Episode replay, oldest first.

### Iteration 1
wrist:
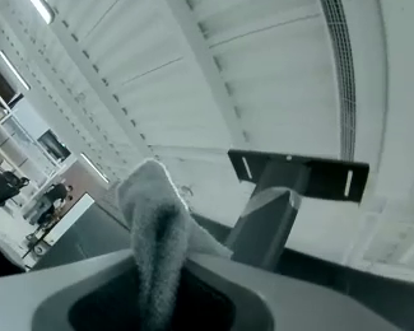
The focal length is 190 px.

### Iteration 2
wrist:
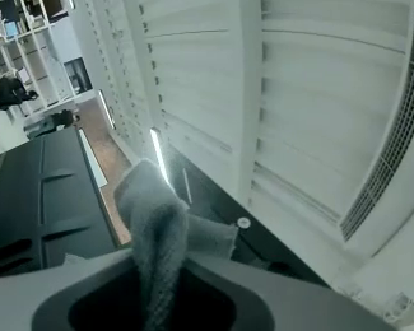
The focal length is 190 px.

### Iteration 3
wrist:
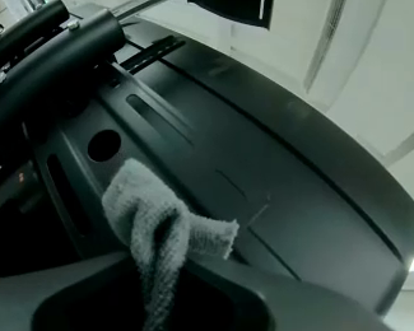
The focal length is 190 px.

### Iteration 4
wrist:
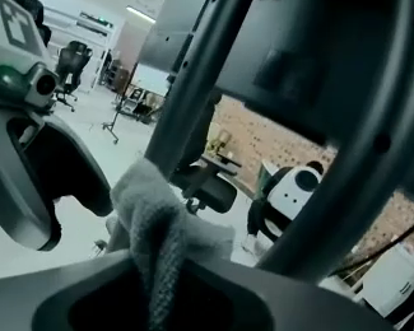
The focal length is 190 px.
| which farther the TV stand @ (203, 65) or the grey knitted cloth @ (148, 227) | The TV stand. |
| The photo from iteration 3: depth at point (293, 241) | 0.19 meters. |
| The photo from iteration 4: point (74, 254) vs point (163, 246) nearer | Point (163, 246). |
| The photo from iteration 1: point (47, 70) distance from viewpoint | 2.67 meters. |
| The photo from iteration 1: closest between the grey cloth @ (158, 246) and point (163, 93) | The grey cloth @ (158, 246). |
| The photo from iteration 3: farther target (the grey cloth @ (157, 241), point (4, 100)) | Point (4, 100). |
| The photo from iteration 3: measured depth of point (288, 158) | 0.24 meters. |
